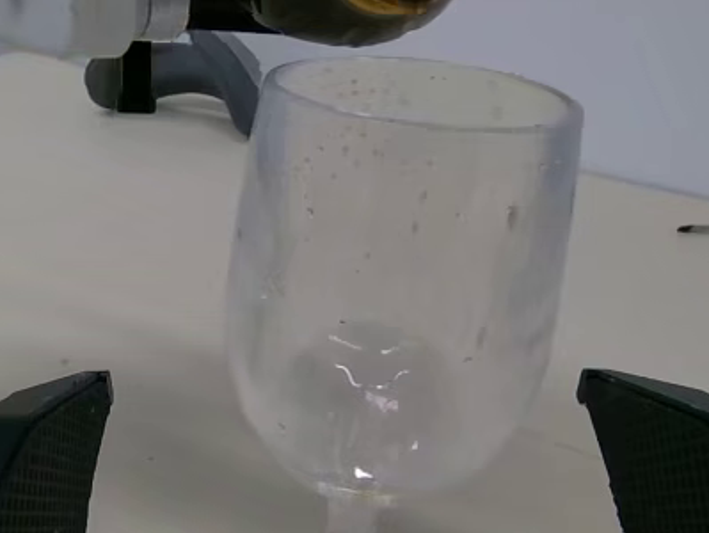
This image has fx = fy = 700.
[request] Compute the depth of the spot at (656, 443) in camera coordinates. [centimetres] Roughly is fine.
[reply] 9 cm
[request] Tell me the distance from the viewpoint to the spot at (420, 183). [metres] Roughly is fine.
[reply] 0.14 m
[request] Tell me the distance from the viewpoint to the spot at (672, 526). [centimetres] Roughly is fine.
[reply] 8 cm
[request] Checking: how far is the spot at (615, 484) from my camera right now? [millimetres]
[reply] 99 mm
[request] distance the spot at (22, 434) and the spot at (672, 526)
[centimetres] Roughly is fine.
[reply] 7 cm
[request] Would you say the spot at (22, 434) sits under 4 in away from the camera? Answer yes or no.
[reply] Yes
